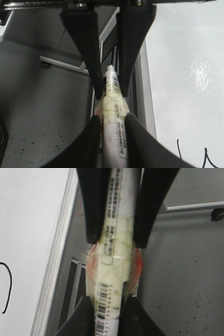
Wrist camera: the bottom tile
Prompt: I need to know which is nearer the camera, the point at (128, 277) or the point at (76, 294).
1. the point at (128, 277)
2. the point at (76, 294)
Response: 1. the point at (128, 277)

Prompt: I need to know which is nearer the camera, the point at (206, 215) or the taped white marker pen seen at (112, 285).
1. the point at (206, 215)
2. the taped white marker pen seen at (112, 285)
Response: 2. the taped white marker pen seen at (112, 285)

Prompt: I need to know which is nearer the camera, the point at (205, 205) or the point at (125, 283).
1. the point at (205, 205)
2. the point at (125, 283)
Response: 2. the point at (125, 283)

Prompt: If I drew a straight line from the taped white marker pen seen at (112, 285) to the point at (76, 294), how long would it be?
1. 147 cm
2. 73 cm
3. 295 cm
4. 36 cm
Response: 4. 36 cm

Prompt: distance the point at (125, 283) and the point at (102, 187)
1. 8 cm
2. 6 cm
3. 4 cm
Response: 3. 4 cm

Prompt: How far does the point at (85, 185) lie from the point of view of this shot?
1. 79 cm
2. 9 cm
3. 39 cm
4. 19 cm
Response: 2. 9 cm

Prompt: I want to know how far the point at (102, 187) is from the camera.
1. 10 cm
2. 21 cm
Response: 1. 10 cm

